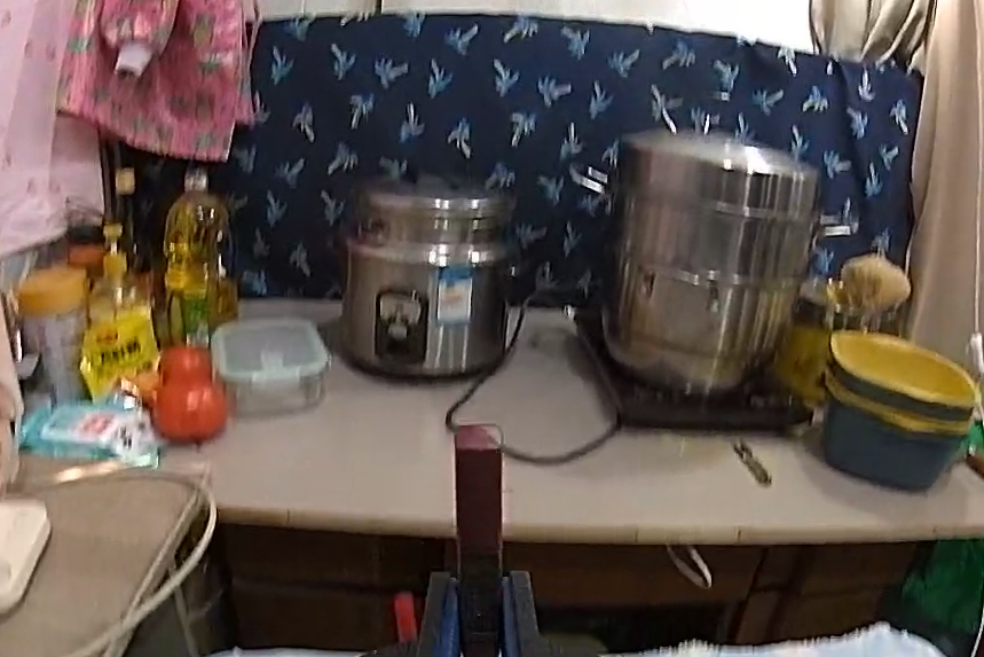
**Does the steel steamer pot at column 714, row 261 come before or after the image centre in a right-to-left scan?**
Before

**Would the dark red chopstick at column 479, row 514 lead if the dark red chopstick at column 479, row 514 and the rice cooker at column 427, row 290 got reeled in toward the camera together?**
Yes

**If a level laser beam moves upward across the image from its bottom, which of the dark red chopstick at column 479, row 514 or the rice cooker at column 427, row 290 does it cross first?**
The dark red chopstick

